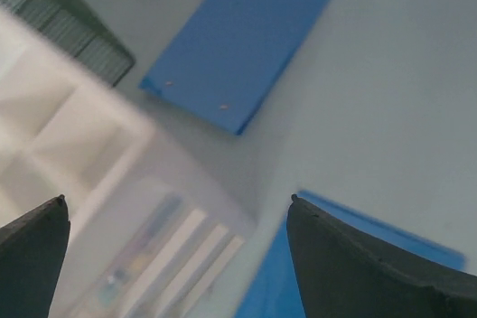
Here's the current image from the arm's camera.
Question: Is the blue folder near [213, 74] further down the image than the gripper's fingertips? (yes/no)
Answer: no

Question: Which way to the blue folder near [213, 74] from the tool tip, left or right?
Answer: right

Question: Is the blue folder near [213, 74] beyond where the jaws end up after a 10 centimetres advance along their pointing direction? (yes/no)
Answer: yes

